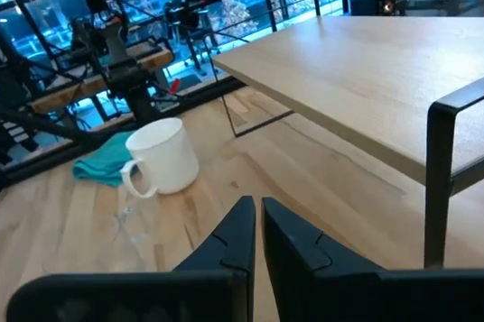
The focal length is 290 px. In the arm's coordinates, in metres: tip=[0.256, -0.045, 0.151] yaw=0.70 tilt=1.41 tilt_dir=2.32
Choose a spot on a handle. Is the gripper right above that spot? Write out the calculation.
Handle: pixel (135, 162)
Where the gripper would land: below the image
Offset right in the image ≈ -0.176 m
Offset up in the image ≈ 0.251 m
Image right, in the arm's axes = (cos(yaw), sin(yaw)) = (cos(0.70), sin(0.70)) = (0.765, 0.644)
Image up, in the arm's axes = (-sin(yaw), cos(yaw)) = (-0.644, 0.765)
Move = offset right × image right + offset up × image up = -0.176 × (0.765, 0.644) + 0.251 × (-0.644, 0.765) = (-0.296, 0.079) m
New position = tip + move = (0.256, -0.045) + (-0.296, 0.079) = (-0.040, 0.034) m
Length of the move = √((-0.296)² + 0.079²) = 0.306 m
Lined up (within 0.02 m)? 0.306 ≥ 0.02, so no
